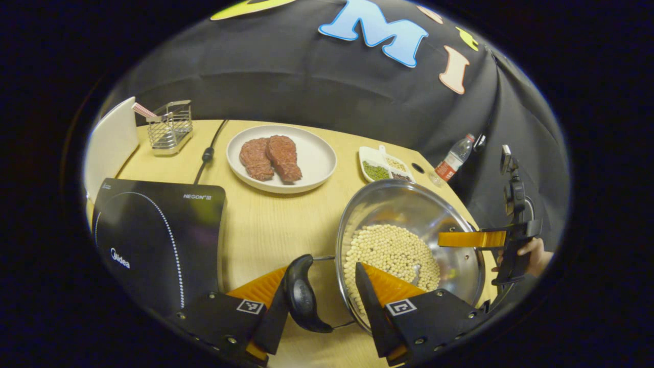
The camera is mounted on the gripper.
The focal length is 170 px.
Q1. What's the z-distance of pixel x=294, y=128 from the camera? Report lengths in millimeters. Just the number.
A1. 356

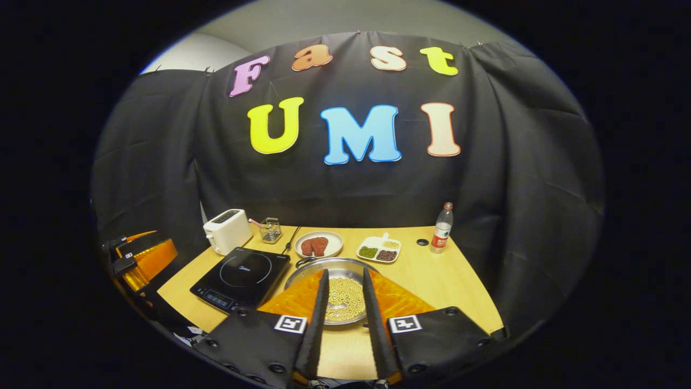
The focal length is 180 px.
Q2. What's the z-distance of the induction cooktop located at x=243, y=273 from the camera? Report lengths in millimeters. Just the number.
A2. 448

